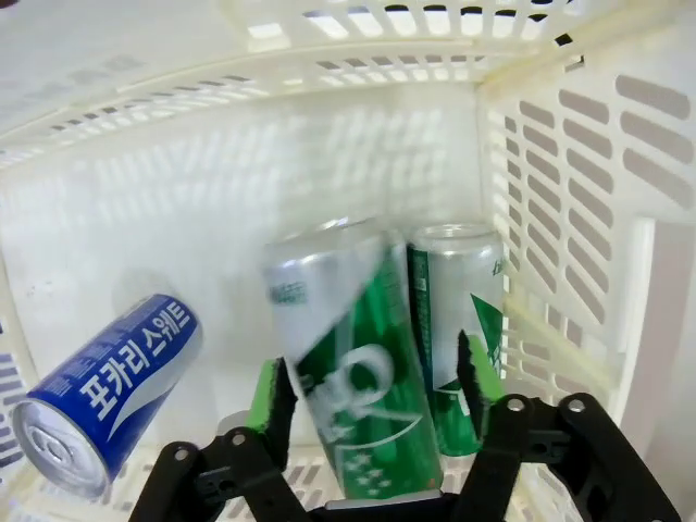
[INFO] point x=489, y=159 depth estimate: 21 centimetres.
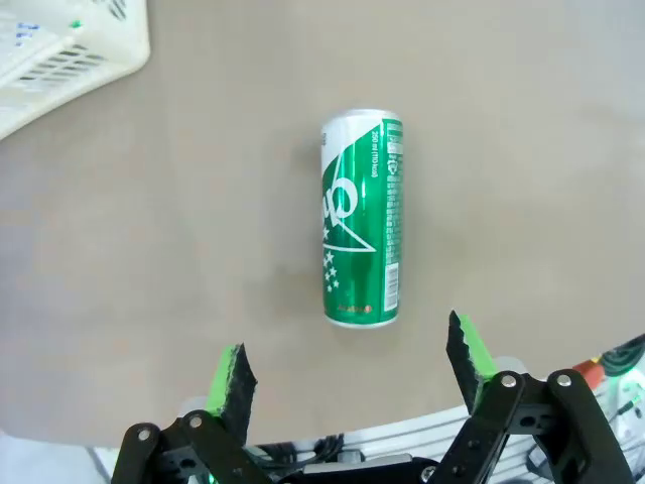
[INFO] the can at x=362, y=218 depth estimate: 21 centimetres.
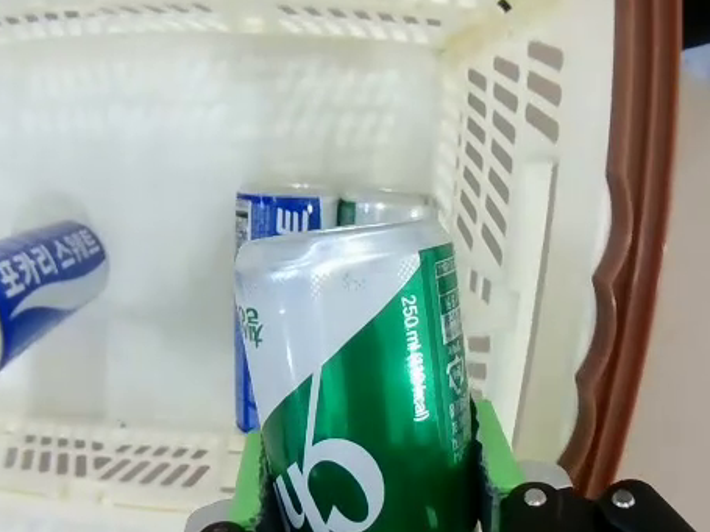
[INFO] the slim green metal can at x=359, y=439 depth estimate: 11 centimetres.
